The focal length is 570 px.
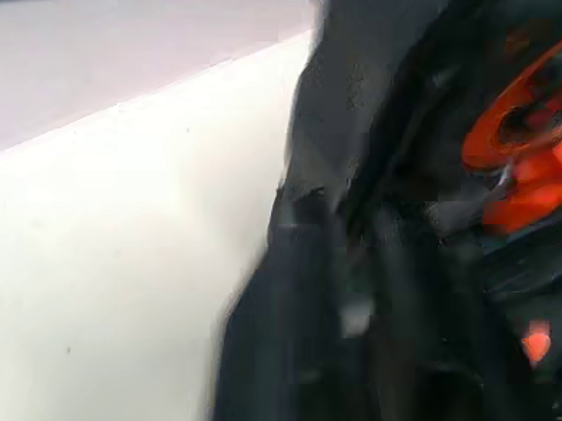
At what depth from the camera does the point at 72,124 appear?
0.25 m

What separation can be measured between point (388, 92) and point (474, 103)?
0.01 meters

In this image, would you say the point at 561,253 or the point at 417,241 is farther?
the point at 561,253

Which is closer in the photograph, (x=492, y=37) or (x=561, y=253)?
(x=492, y=37)

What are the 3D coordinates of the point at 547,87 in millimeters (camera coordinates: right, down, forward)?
(36, -17, 74)

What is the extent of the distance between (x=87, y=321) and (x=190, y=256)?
0.04 meters

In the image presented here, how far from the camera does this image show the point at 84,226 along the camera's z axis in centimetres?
21.2

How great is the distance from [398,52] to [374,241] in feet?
0.09

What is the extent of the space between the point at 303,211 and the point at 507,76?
3.3 cm

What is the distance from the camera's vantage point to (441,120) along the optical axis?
74mm

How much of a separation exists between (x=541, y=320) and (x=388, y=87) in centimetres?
10.4

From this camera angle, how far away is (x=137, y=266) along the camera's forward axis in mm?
198

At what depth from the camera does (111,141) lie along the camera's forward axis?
0.788ft

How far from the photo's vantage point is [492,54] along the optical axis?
0.06 m

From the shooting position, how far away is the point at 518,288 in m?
0.14

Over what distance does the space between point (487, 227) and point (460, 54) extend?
3.13 inches

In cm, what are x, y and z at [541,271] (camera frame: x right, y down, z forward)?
(6.8, 1.6, 14.6)

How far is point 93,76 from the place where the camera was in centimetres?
27.5

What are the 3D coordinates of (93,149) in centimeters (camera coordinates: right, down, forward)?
(-7.8, -2.6, 23.9)

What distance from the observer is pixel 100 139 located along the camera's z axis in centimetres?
24.2
